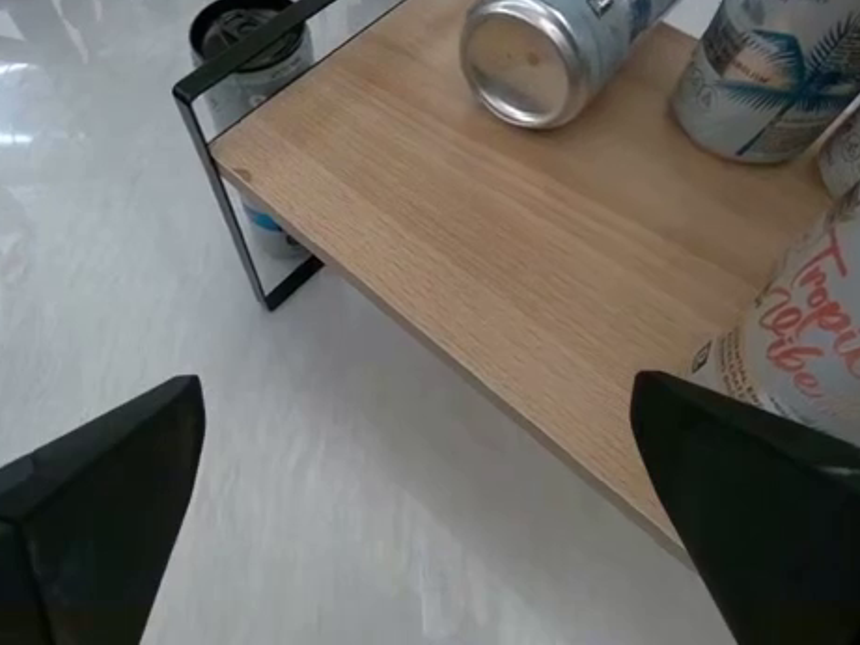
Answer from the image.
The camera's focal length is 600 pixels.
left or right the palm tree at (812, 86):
right
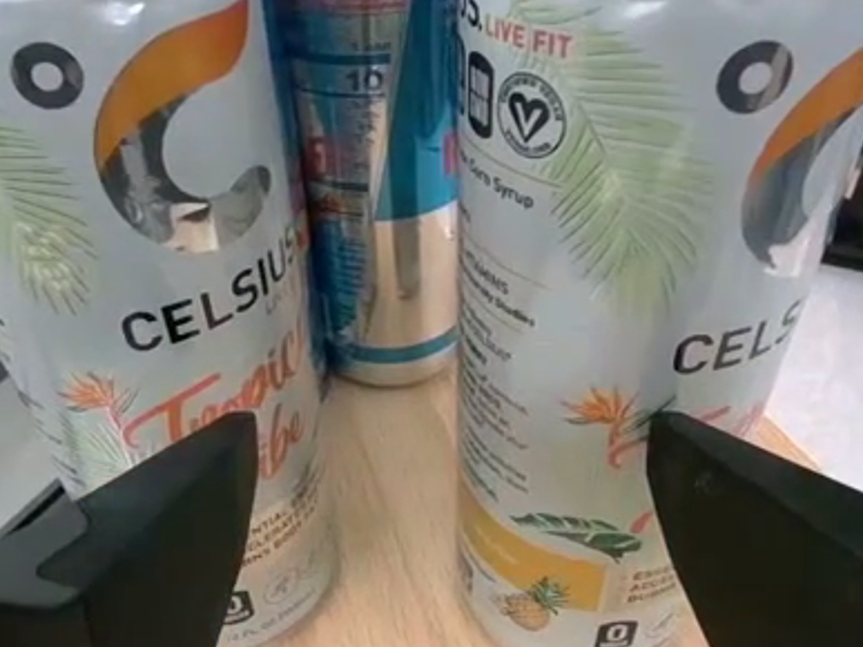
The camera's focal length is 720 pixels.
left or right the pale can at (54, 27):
left
